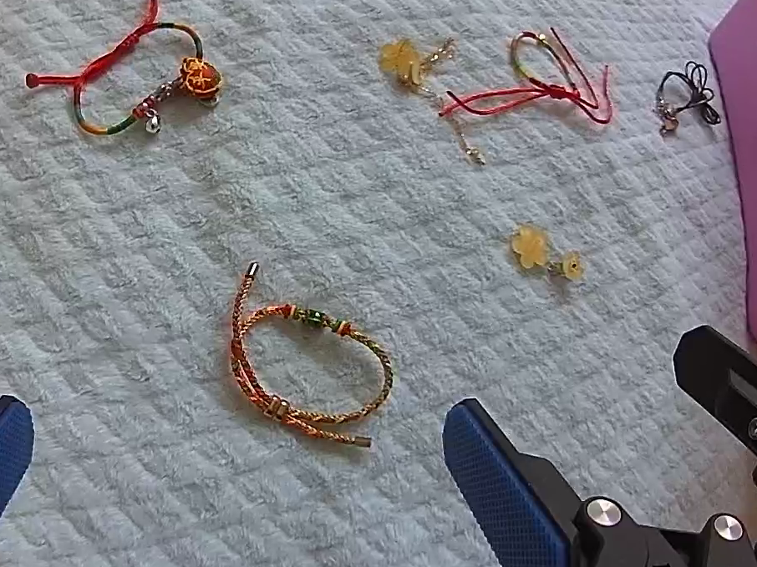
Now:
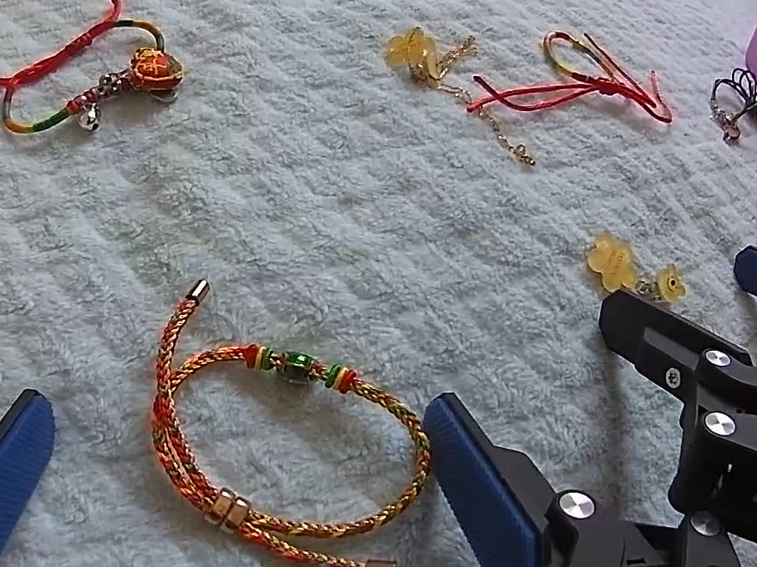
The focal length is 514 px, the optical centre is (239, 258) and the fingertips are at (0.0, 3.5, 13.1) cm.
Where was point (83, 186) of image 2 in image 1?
[156, 183]
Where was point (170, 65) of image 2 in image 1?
[213, 77]
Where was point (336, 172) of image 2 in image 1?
[339, 172]
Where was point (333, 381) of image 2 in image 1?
[337, 329]
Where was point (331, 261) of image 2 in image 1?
[335, 244]
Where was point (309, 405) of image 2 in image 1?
[321, 341]
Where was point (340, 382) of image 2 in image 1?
[341, 329]
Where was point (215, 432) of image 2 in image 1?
[266, 359]
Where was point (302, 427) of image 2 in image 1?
[317, 355]
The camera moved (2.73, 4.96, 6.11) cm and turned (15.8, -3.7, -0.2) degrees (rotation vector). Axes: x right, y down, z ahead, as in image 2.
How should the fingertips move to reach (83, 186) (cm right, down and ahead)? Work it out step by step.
In image 1: (156, 183)
Lens distortion: small
Without the rotation = (156, 183) rotated by (-15.8, 3.7, 0.2) degrees = (190, 326)
Parallax in y = 326 - 186 = 140 px
Pixels from centre = 326 - 258 = 68 px
Depth = (focal length * move down - pixels from centre * move ahead) / parallax = (514 * 4.96 - 68 * 6.11) / 140 = (2549.44 - 415.48) / 140 = 2133.96 / 140 = 15.2 cm
Right of the camera ~ -4.9 cm
Down from the camera ~ -2.2 cm
Offset = (right, down, depth) - fingertips = (-4.9, -2.2, 15.2) - (0.0, 3.5, 13.1) = (-4.9, -5.7, 2.1) cm
Would closing now pinch that exact spot? no
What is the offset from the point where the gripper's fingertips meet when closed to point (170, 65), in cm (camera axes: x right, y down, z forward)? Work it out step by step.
In image 1: (213, 77)
Lens distortion: small
Without the rotation = (213, 77) rotated by (-15.8, 3.7, 0.2) degrees = (247, 226)
Parallax in y = 226 - 65 = 161 px
Pixels from centre = 226 - 258 = -32 px
Depth = (focal length * move down - pixels from centre * move ahead) / parallax = (514 * 4.96 - (-32) * 6.11) / 161 = (2549.44 - (-195.52)) / 161 = 2744.96 / 161 = 17.0 cm
Right of the camera ~ -2.4 cm
Down from the camera ~ -6.8 cm
Offset = (right, down, depth) - fingertips = (-2.4, -6.8, 17.0) - (0.0, 3.5, 13.1) = (-2.4, -10.3, 3.9) cm
Would closing now pinch that exact spot? no
